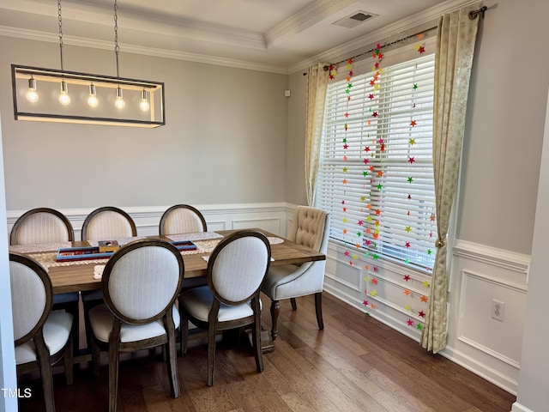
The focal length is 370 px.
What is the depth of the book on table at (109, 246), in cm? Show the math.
Endpoints: (98, 246), (120, 246)
True size ≈ 16.6 cm
Apparent size = 120 − 98 = 22 px
Distance = focal length × true size ÷ apparent size = 370 × 16.6 ÷ 22 = 279.2 cm
